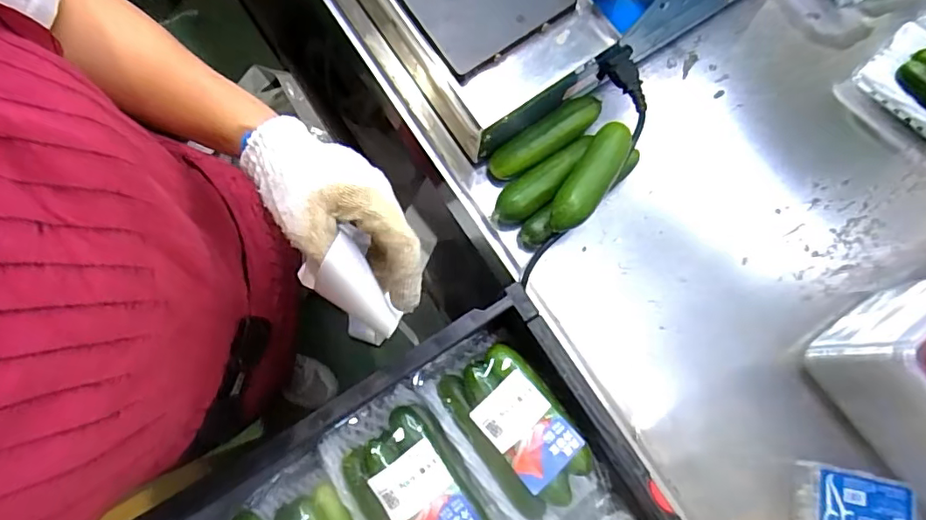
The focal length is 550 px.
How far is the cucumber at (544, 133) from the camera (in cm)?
54.1
